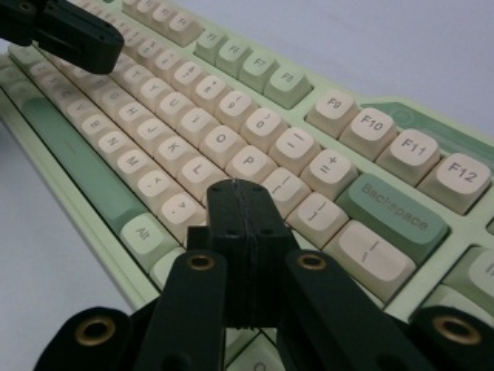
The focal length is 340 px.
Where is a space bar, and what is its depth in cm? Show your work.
Pixel: (110, 197)
Opposite edges: (67, 171), (94, 150)
Size in the image = √((94 - 67)² + (171 - 150)²) = 34 px
Physical size ≈ 1.7 cm
Distance from the camera = focal length × physical size / size in the image = 340 × 1.7 / 34 = 17.0 cm
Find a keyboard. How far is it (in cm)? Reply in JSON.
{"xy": [402, 195], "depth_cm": 12.5}
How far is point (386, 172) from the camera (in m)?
0.138
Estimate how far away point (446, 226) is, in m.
0.119
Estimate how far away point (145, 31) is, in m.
0.226
